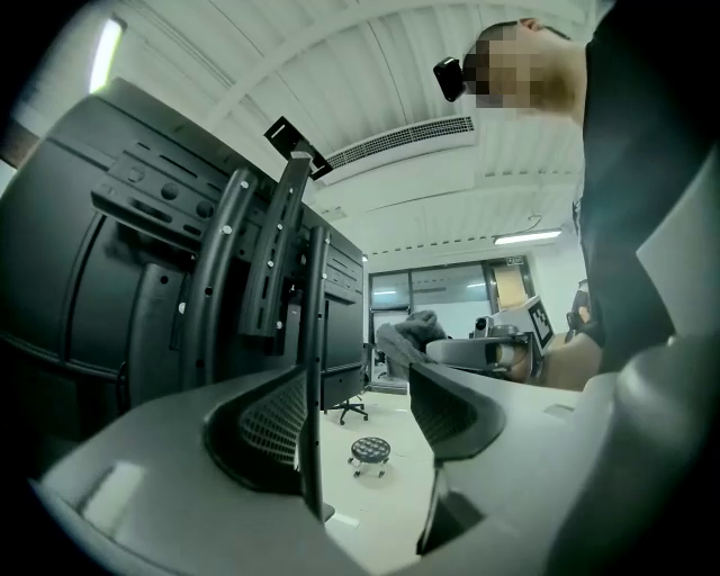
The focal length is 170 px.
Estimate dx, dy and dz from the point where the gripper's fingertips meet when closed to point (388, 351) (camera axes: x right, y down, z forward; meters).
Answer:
(0.021, 0.011, 0.047)

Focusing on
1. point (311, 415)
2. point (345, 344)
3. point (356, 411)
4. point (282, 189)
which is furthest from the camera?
point (356, 411)

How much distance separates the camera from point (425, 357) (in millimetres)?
147

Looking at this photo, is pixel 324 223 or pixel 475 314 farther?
pixel 475 314

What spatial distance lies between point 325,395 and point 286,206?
1.775ft

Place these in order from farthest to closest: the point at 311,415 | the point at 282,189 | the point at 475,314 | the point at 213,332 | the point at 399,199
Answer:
1. the point at 475,314
2. the point at 399,199
3. the point at 282,189
4. the point at 311,415
5. the point at 213,332

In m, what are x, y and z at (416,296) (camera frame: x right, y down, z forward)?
(1.311, 0.255, 3.731)

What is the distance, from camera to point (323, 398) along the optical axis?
1.483 ft

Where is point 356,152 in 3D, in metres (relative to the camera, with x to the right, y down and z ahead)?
(-0.024, -1.123, 1.222)

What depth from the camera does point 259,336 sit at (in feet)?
1.068

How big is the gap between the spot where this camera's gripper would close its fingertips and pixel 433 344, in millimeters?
79

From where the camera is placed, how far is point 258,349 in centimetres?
31.9

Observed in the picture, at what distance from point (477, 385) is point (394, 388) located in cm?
377.2

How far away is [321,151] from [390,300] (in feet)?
10.595

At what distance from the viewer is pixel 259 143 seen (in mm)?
1241

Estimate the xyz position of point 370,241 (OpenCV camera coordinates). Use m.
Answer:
(0.234, -0.876, 3.313)

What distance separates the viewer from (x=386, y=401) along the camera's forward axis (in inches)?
108.56

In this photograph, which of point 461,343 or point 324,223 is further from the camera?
point 324,223

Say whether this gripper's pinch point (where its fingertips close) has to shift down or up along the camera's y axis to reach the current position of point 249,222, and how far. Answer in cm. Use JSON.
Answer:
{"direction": "up", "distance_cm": 17.7}

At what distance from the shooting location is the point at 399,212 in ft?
7.891

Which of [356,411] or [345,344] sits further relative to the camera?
[356,411]

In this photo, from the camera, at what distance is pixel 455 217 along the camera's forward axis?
2.426 m

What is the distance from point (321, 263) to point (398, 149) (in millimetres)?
1357

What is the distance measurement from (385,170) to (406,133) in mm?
383

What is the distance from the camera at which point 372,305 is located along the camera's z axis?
4084 mm

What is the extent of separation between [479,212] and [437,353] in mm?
3000

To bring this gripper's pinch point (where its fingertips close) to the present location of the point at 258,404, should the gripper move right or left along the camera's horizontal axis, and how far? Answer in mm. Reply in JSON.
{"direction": "left", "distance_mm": 45}
